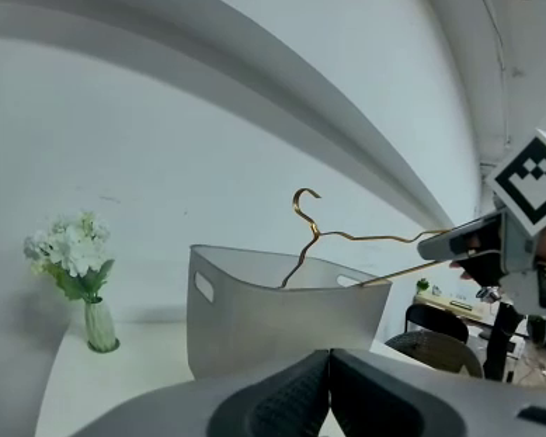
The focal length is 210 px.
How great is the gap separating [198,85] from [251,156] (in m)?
0.236

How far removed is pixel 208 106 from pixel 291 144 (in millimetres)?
277

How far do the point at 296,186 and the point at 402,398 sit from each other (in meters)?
0.689

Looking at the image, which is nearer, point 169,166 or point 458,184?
point 169,166

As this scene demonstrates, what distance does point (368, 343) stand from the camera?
350 millimetres

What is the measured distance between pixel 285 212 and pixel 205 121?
354 millimetres

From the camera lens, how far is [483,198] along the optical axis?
2939 mm

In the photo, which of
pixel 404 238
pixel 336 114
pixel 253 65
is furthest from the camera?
pixel 404 238

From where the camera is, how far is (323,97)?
0.614m

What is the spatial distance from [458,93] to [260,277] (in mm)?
2458

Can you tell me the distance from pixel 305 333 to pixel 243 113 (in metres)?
0.572

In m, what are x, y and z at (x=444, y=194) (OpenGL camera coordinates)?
(1.293, 0.220, -1.292)

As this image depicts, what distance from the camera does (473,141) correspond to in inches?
83.09

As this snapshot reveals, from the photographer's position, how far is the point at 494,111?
1.630m

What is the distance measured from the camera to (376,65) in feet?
2.122

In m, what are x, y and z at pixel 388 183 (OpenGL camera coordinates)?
(0.632, 0.211, -1.065)

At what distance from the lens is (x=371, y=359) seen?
0.261 ft

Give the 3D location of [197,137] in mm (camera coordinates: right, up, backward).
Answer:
(-193, 203, -528)

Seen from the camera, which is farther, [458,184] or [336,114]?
[458,184]

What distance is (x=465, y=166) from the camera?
1.746 m

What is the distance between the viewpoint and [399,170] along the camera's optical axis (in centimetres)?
95.6

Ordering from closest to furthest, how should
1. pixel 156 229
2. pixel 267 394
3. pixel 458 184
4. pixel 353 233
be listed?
pixel 267 394 → pixel 156 229 → pixel 353 233 → pixel 458 184
